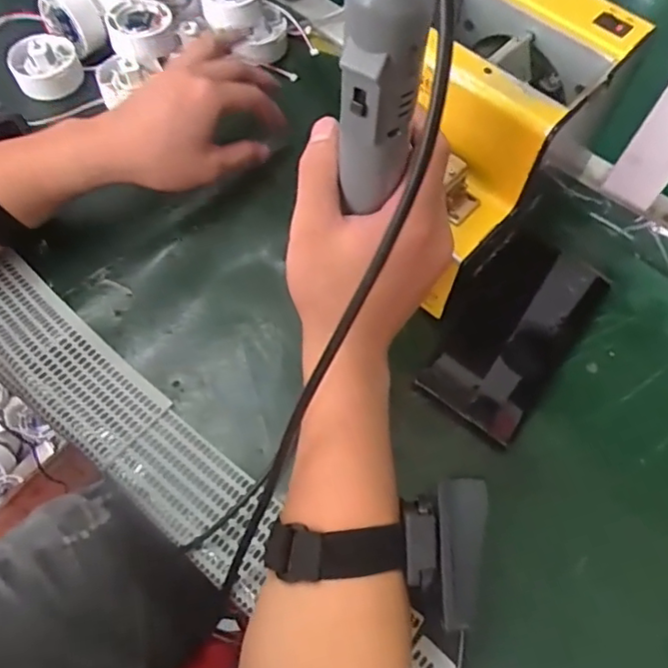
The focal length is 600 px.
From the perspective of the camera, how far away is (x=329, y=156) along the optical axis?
0.30m

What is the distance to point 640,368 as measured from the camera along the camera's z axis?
428 millimetres

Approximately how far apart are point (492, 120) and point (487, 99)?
1.2 centimetres

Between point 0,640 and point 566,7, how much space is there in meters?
0.60

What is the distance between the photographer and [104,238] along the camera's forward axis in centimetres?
47.2

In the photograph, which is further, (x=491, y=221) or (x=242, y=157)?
(x=242, y=157)

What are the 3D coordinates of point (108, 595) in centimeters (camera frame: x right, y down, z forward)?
(-19.0, 22.1, 51.3)

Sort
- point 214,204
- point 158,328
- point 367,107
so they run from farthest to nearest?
point 214,204 → point 158,328 → point 367,107

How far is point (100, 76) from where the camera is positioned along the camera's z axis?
53.1cm

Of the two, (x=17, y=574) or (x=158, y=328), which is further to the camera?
(x=17, y=574)

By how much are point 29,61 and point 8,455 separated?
629mm

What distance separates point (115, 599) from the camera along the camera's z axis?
20.17 inches

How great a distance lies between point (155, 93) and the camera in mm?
421

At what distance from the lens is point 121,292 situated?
0.43 metres

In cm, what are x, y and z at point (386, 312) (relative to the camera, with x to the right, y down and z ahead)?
(2.7, -1.1, 30.2)

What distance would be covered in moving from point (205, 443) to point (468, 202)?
8.97 inches

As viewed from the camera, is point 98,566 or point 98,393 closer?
point 98,393

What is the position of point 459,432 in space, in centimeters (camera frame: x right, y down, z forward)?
(8.2, 6.5, 39.4)

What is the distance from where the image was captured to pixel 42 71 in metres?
0.52

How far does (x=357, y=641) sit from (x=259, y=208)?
12.67 inches

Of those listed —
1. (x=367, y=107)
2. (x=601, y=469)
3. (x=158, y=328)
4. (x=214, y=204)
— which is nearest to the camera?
(x=367, y=107)

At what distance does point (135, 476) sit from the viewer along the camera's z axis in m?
0.37

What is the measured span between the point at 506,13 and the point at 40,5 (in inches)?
16.03
